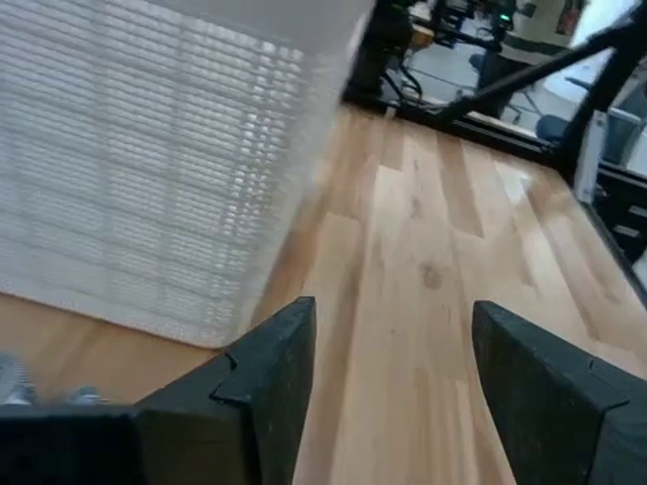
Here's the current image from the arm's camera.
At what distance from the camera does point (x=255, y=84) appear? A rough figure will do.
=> Around 0.16m
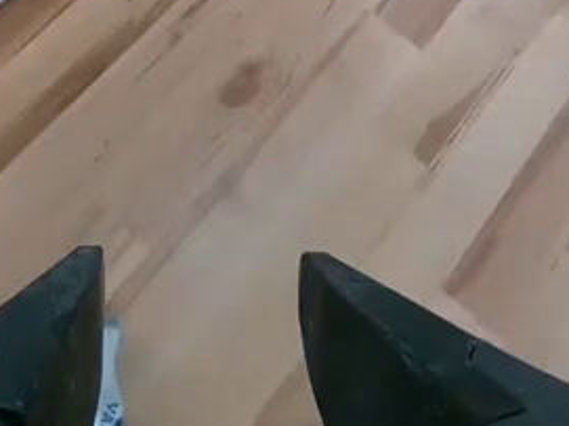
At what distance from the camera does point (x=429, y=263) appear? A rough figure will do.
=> Around 0.40m
